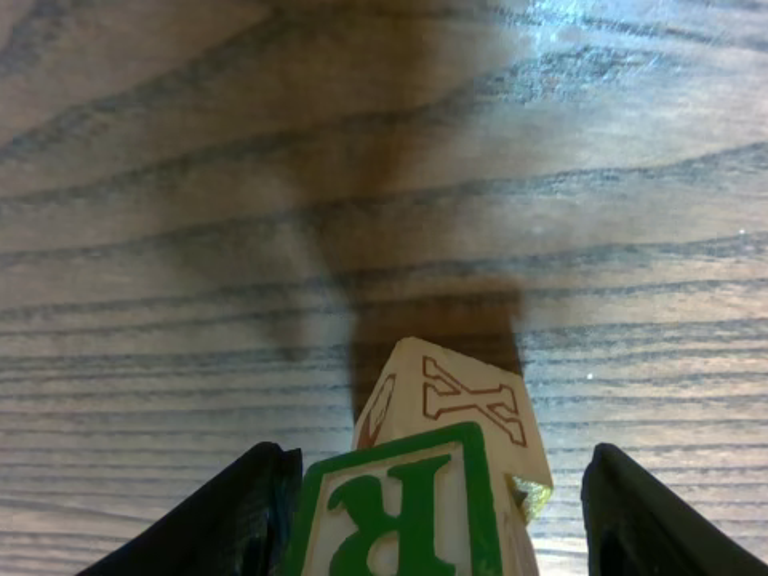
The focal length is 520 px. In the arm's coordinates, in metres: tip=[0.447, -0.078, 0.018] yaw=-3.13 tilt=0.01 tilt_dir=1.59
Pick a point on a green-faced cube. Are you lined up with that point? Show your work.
Green-faced cube: at (396, 511)
Where the gripper would land: (420, 394)
Error right in the image ≈ -0.003 m
Error up in the image ≈ 0.015 m (measured in the arm's xy plane; from this camera angle, the point appears below the landing spot)
Image right, in the arm's axes = (cos(yaw), sin(yaw)) = (cos(-3.13), sin(-3.13)) = (-1.000, -0.012)
Image up, in the arm's axes = (-sin(yaw), cos(yaw)) = (0.012, -1.000)
Move = error right × image right + error up × image up = -0.003 × (-1.000, -0.012) + 0.015 × (0.012, -1.000) = (0.003, -0.015) m
New position = tip + move = (0.447, -0.078) + (0.003, -0.015) = (0.450, -0.093) m
Distance to move = √(0.003² + (-0.015)²) = 0.015 m
Lined up (within 0.02 m)? 0.015 < 0.02, so yes
